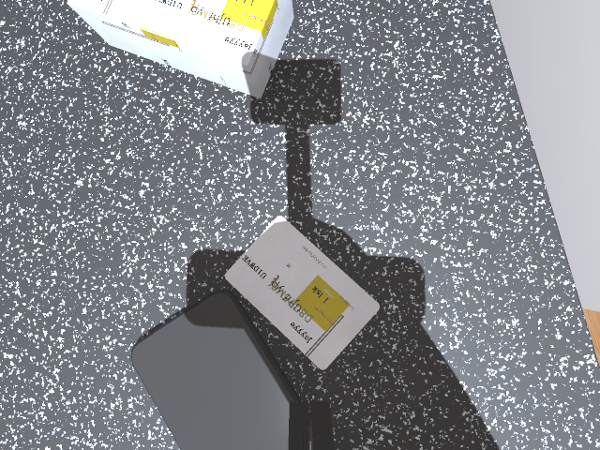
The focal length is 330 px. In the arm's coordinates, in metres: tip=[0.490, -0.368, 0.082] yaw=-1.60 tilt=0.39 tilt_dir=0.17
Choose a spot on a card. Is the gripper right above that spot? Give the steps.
Card: pixel (302, 292)
Where the gripper would land: (314, 347)
Error right in the image ≈ -0.008 m
Error up in the image ≈ 0.034 m
Image right, in the arm's axes = (cos(yaw), sin(yaw)) = (cos(-1.60), sin(-1.60)) = (-0.029, -1.000)
Image up, in the arm's axes = (-sin(yaw), cos(yaw)) = (1.000, -0.029)
Move = error right * image right + error up * image up = -0.008 * (-0.029, -1.000) + 0.034 * (1.000, -0.029) = (0.034, 0.007) m
Target = tip + move = (0.490, -0.368) + (0.034, 0.007) = (0.524, -0.361) m
Distance to move = sqrt(0.034^2 + 0.007^2) = 0.035 m
Lined up (within 0.02 m)? 0.035 >= 0.02, so no
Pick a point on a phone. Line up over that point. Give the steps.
Phone: pixel (217, 379)
Where the gripper would land: (314, 347)
Error right in the image ≈ -0.058 m
Error up in the image ≈ -0.019 m
Image right, in the arm's axes = (cos(yaw), sin(yaw)) = (cos(-1.60), sin(-1.60)) = (-0.029, -1.000)
Image up, in the arm's axes = (-sin(yaw), cos(yaw)) = (1.000, -0.029)
Move = error right * image right + error up * image up = -0.058 * (-0.029, -1.000) + (-0.019) * (1.000, -0.029) = (-0.017, 0.059) m
Target = tip + move = (0.490, -0.368) + (-0.017, 0.059) = (0.473, -0.309) m
Distance to move = sqrt((-0.017)^2 + 0.059^2) = 0.061 m
Lined up before moving (within 0.02 m)? 0.061 >= 0.02, so no
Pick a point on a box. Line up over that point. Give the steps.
Box: pixel (198, 35)
Where the gripper would land: (314, 347)
Error right in the image ≈ -0.064 m
Error up in the image ≈ 0.178 m
Image right, in the arm's axes = (cos(yaw), sin(yaw)) = (cos(-1.60), sin(-1.60)) = (-0.029, -1.000)
Image up, in the arm's axes = (-sin(yaw), cos(yaw)) = (1.000, -0.029)
Move = error right * image right + error up * image up = -0.064 * (-0.029, -1.000) + 0.178 * (1.000, -0.029) = (0.180, 0.059) m
Target = tip + move = (0.490, -0.368) + (0.180, 0.059) = (0.670, -0.309) m
Distance to move = sqrt(0.180^2 + 0.059^2) = 0.189 m
Lined up before moving (within 0.02 m)? 0.189 >= 0.02, so no
